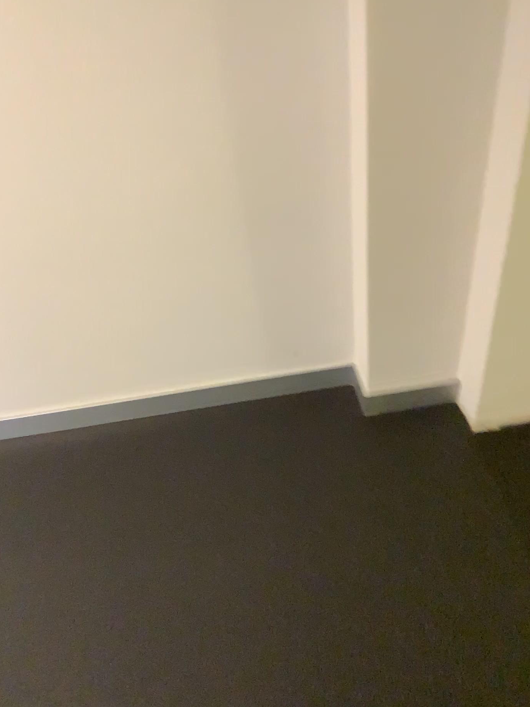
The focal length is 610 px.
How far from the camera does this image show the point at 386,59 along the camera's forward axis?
1088 mm

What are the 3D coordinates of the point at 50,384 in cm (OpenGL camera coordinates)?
(-60, -9, -171)

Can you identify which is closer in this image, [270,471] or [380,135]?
[380,135]

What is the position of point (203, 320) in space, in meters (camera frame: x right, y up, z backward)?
(-0.16, 0.09, -1.61)

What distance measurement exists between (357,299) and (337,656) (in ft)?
2.71

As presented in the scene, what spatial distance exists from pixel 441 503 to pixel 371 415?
319 mm

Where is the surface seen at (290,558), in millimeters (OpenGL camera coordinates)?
(60, -478, -1442)

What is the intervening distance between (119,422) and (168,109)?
3.06 feet

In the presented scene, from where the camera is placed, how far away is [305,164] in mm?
1336

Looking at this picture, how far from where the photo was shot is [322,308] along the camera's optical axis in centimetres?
162

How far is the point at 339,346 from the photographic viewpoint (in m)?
1.72

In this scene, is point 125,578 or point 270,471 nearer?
point 125,578

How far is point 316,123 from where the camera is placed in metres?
1.28

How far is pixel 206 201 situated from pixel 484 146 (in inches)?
23.4

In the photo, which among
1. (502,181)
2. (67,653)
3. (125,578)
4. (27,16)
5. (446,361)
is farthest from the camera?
(446,361)

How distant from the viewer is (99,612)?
1.40 m

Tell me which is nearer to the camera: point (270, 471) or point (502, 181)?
point (502, 181)

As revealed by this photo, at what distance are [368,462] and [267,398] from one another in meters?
0.36

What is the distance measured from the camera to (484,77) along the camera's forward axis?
1.13 meters

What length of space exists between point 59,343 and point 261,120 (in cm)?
79

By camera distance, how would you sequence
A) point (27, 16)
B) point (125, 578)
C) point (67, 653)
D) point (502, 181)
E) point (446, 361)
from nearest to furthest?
point (27, 16), point (502, 181), point (67, 653), point (125, 578), point (446, 361)

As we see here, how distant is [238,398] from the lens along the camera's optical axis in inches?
70.8

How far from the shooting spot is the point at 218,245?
4.79 ft
